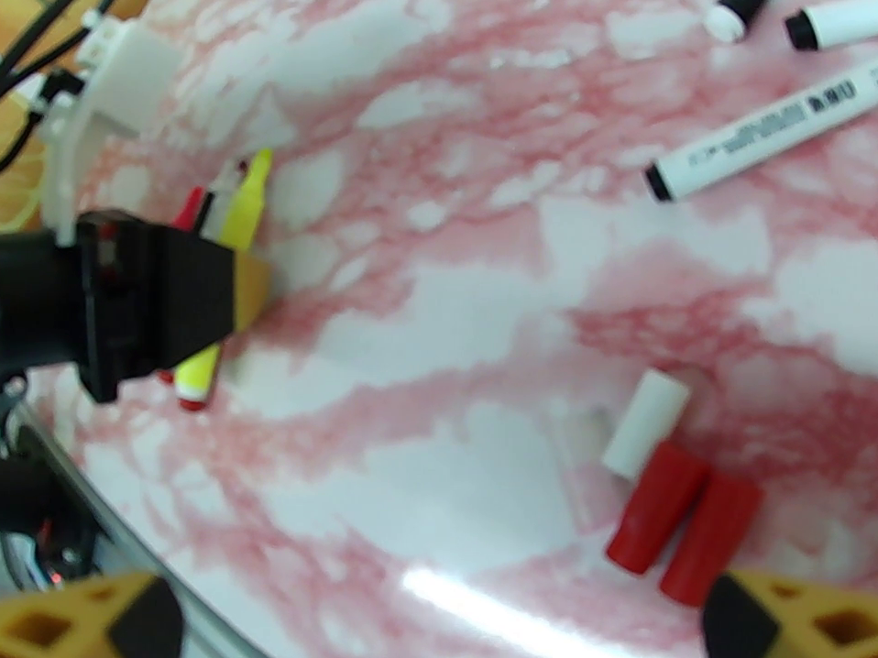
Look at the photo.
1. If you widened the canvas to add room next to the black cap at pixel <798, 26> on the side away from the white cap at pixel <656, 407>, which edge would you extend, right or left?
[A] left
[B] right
[B]
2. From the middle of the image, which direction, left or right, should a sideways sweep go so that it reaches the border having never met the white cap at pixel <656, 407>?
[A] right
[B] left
[B]
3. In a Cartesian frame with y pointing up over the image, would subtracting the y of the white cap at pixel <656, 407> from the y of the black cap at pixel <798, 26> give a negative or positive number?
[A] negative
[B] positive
[B]
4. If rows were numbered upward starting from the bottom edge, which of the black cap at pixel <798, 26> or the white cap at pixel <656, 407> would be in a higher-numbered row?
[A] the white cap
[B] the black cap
[B]
